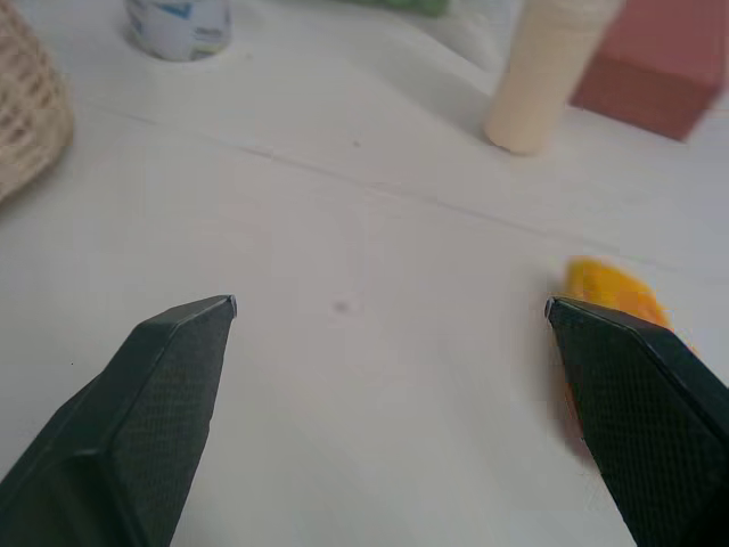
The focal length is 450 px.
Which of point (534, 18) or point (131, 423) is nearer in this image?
point (131, 423)

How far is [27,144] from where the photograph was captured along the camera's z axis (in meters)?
0.259

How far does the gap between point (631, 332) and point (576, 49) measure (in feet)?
1.010

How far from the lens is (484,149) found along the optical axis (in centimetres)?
37.4

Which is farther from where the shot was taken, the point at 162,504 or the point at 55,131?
the point at 55,131

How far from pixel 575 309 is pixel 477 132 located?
12.89 inches

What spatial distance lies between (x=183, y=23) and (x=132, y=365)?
0.401 metres

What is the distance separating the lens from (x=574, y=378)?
9.1cm

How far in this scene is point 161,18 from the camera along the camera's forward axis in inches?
14.62

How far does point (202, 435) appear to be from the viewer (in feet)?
0.269

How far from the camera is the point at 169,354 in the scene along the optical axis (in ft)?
0.224

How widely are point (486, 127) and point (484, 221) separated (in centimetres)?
10.7

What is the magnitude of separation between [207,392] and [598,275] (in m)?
0.240

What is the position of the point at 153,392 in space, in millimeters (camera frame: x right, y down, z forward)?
(-29, 17, 63)

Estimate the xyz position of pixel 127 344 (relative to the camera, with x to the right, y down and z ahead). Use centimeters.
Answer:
(-3.5, 1.1, 6.8)

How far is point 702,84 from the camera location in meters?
0.386

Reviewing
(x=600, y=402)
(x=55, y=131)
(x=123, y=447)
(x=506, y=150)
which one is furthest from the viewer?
(x=506, y=150)

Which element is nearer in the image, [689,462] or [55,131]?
[689,462]

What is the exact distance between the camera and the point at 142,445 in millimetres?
60

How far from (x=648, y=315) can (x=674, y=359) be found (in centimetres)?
19.5

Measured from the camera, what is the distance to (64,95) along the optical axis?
28.6 cm

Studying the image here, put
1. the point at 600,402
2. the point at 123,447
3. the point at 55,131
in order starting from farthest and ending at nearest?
the point at 55,131 > the point at 600,402 > the point at 123,447

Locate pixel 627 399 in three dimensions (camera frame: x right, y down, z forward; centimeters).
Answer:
(4.4, 2.1, 7.3)
